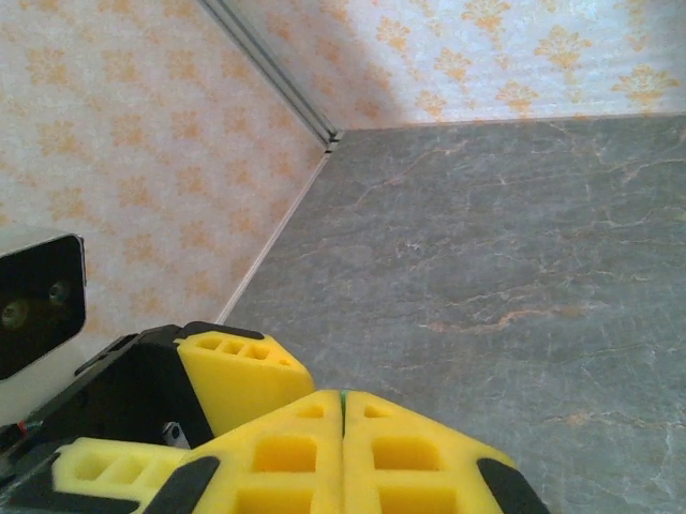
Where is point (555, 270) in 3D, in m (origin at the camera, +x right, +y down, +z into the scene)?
(0.215, 0.017, 0.431)

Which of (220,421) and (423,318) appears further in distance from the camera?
(423,318)

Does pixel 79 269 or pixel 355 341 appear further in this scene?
pixel 355 341

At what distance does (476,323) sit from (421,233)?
159 millimetres

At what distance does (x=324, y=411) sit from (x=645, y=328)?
382mm

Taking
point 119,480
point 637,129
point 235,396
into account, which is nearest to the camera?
point 119,480

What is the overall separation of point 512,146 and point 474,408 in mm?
345

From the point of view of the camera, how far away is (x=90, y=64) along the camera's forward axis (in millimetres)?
604

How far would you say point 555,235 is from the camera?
45.2 centimetres

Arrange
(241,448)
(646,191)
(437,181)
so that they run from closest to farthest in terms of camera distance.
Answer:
(241,448)
(646,191)
(437,181)

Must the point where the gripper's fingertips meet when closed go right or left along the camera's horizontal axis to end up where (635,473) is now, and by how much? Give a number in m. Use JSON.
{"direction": "right", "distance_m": 0.215}

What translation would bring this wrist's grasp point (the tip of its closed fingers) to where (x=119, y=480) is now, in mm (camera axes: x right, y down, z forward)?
(-65, 29, 24)

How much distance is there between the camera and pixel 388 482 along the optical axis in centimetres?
5.8

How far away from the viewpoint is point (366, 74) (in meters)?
0.677

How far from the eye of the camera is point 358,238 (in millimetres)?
636

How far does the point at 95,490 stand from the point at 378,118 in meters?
0.730

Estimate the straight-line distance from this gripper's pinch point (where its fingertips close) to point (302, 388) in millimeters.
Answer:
90

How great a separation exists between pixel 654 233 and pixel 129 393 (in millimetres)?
449

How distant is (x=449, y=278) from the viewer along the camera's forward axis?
50.1 centimetres

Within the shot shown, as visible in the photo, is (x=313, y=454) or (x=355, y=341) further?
(x=355, y=341)

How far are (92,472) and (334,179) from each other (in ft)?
2.192

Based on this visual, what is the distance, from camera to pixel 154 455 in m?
0.124

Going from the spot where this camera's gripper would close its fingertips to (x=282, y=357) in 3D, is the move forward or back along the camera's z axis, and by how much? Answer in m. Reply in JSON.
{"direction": "forward", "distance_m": 0.092}

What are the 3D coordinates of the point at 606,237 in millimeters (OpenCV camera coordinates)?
(261, -16, 419)

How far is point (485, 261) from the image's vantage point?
0.485m

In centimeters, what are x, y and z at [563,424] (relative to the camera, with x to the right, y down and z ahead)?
(18.4, 14.6, 35.4)

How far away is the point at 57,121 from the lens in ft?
1.939
